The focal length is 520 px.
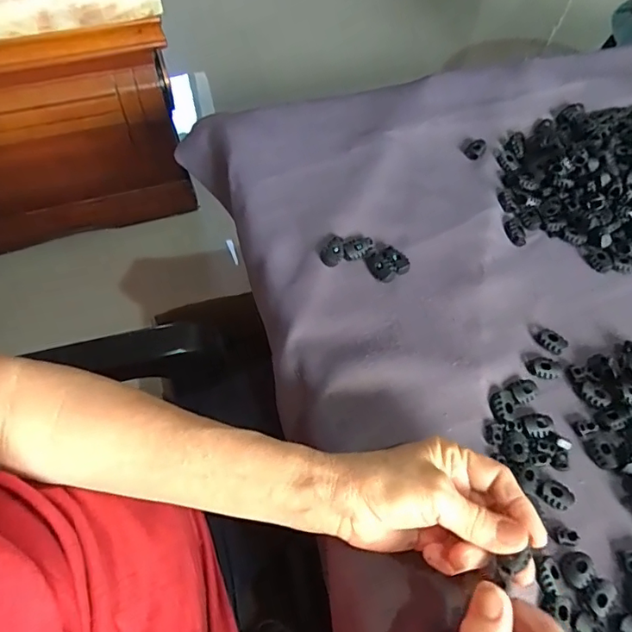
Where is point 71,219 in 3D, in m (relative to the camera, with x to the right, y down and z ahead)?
(-0.514, -0.204, 1.094)

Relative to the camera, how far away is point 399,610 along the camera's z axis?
1.033ft

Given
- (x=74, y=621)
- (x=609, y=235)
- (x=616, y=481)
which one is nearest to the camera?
(x=74, y=621)

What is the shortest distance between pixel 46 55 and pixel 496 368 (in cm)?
78.5

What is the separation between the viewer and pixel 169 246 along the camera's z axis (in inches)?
46.64

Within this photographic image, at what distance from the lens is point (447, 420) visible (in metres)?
0.368

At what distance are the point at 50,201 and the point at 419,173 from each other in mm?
847

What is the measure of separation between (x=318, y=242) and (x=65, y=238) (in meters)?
0.874

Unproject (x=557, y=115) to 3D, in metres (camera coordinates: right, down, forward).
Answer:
(0.264, -0.220, 0.557)

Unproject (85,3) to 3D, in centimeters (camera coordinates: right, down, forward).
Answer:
(-33.0, -45.0, 74.2)

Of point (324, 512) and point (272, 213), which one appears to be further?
point (272, 213)

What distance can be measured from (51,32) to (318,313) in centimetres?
65.3

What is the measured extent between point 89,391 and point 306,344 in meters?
0.154

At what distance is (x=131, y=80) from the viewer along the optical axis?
0.864 m

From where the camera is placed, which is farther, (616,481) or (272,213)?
(272,213)

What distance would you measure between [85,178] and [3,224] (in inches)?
7.94

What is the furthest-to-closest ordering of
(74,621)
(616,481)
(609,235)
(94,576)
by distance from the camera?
(609,235) → (616,481) → (94,576) → (74,621)

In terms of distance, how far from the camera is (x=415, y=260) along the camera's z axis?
1.453 ft

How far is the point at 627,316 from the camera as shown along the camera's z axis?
0.434m

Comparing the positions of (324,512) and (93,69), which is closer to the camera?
(324,512)

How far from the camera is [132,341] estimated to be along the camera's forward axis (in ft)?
1.377

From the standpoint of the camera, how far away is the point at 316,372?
382 mm

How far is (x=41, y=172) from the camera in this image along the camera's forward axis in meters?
0.972
